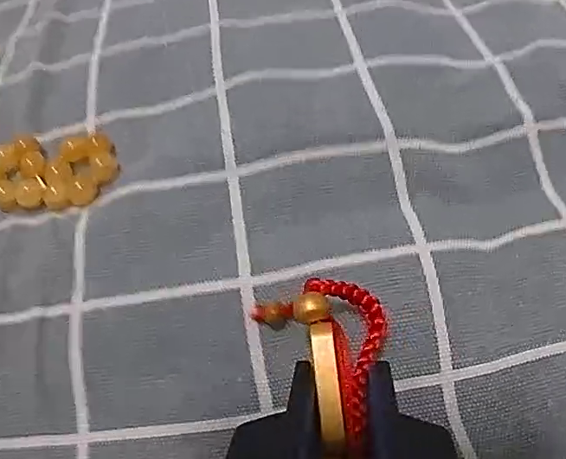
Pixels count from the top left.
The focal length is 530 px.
- Measure the straight-line distance from pixel (x=458, y=19) to pixel (x=231, y=315). Give it in millimetres.
- About 145mm
- What's the spatial distance between pixel (x=141, y=229) and pixel (x=503, y=256)? Give it in millimetres.
- About 106mm
- What's farther from the viewpoint: pixel (x=252, y=233) or pixel (x=202, y=385)?
- Pixel (x=252, y=233)
- At what distance from the camera does pixel (x=503, y=256) appear? Give it in millimetres.
- About 143mm
- Pick the nearer of pixel (x=464, y=161) and pixel (x=458, y=19).
- Pixel (x=464, y=161)
